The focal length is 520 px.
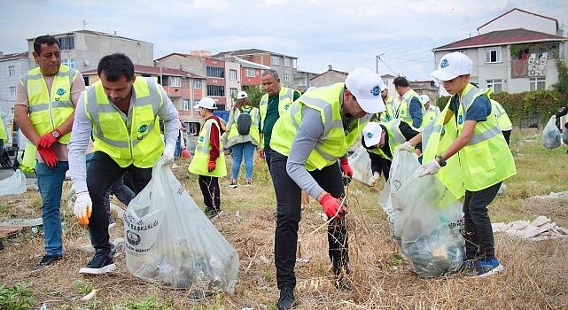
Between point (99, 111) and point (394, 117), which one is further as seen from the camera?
point (394, 117)

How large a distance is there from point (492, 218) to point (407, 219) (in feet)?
7.39

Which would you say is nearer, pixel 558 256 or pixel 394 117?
pixel 558 256

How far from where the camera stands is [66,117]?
3434mm

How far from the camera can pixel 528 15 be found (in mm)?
34906

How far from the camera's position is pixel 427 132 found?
3537mm

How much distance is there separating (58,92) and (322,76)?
48.5 meters

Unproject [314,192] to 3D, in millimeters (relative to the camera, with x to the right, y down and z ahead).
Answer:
(138, 173, 2391)

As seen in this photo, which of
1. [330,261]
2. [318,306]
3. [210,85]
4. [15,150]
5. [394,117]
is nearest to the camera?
[318,306]

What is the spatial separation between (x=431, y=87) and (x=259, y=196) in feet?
148

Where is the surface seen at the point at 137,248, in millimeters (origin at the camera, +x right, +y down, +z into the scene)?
(-785, 502, 2795)

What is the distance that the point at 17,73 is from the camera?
40.6 metres

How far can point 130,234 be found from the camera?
2.81 m

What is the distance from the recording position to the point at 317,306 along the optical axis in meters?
2.60

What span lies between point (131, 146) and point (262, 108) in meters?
2.83

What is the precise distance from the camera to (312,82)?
175 ft

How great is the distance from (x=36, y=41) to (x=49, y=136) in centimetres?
62

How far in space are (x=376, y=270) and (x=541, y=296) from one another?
859 millimetres

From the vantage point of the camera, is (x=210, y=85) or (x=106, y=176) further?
(x=210, y=85)

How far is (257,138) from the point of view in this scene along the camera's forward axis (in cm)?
727

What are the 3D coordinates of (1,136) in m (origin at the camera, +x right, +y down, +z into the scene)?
(-2.36, -0.15, 4.35)

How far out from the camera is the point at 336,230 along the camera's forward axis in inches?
113

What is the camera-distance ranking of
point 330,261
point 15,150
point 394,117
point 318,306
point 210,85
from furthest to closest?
point 210,85, point 15,150, point 394,117, point 330,261, point 318,306
